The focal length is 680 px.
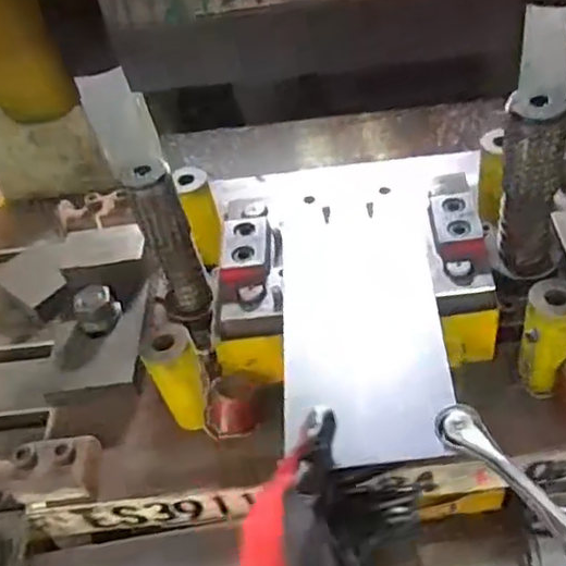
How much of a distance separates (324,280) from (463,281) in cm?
11.3

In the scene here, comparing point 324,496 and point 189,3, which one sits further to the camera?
point 324,496

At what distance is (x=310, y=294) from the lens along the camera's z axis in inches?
21.87

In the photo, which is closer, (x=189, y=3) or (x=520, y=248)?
(x=189, y=3)

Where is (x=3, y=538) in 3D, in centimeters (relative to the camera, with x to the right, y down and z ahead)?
(-22.5, 20.9, 56.5)

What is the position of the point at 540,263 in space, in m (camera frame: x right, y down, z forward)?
(0.226, -0.017, 0.579)

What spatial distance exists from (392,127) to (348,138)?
3.87 inches

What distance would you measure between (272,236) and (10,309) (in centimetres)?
45.9

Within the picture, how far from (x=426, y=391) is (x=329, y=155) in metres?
1.02

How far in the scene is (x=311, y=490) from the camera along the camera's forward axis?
1.372ft

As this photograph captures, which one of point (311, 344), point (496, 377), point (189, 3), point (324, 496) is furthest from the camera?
point (496, 377)

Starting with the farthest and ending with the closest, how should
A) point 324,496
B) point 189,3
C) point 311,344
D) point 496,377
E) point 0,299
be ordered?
point 0,299 > point 496,377 > point 311,344 > point 324,496 > point 189,3

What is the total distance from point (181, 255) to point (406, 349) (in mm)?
203

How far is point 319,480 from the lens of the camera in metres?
0.42

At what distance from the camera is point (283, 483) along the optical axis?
412 mm

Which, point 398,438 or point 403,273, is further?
point 403,273

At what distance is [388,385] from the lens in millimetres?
482

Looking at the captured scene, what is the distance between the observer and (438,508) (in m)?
0.60

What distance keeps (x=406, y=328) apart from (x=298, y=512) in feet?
0.58

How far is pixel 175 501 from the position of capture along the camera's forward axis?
55.6cm

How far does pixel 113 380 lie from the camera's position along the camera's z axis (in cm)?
60.0

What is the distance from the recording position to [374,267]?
0.56 m

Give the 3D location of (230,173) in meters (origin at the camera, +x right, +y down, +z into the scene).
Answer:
(-0.095, -0.204, 1.329)
